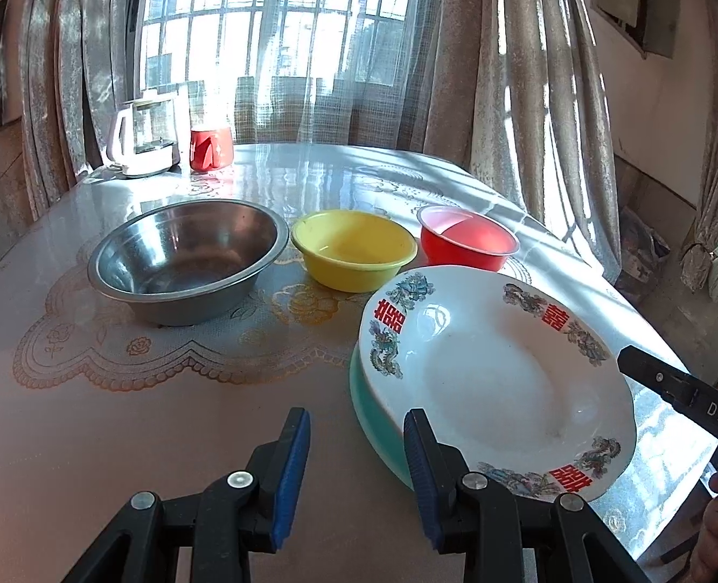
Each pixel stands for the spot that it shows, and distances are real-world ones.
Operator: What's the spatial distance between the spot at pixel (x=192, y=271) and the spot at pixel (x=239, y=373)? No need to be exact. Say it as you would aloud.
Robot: Fourteen centimetres
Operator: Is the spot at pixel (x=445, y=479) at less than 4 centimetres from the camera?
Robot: No
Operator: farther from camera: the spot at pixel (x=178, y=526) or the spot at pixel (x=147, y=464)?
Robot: The spot at pixel (x=147, y=464)
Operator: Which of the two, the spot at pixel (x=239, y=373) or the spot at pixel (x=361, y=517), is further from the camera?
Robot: The spot at pixel (x=239, y=373)
